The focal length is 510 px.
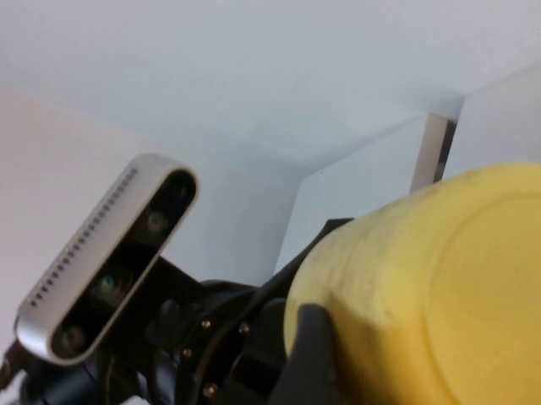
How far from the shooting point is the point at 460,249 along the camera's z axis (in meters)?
0.09

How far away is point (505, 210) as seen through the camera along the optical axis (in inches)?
3.57

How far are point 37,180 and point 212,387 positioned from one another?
43.38 inches

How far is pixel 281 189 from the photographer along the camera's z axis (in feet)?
4.27

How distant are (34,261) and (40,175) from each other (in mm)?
193

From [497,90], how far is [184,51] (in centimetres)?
47.6

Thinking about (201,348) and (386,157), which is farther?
(386,157)

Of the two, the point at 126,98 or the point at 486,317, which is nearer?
the point at 486,317

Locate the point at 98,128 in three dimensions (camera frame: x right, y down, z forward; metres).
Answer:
(-0.393, -0.197, 1.191)

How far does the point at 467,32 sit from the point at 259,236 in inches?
31.15

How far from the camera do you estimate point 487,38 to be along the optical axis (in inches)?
22.86

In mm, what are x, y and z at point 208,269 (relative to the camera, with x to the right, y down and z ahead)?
(-148, 138, 1257)

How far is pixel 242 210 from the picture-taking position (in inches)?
50.30

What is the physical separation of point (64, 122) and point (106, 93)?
0.551ft

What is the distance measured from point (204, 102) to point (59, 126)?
39.8 centimetres

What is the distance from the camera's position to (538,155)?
0.51 metres

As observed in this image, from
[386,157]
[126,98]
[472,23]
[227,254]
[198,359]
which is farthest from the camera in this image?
[227,254]

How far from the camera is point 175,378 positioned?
0.18m

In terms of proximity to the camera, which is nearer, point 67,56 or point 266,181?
point 67,56

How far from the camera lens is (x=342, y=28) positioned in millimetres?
650

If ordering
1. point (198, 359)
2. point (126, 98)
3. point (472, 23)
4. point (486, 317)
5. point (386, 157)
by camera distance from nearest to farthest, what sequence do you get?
point (486, 317), point (198, 359), point (472, 23), point (386, 157), point (126, 98)

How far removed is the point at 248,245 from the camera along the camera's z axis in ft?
4.20

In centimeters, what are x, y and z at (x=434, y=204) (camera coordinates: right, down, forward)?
(3.1, -0.2, 9.6)
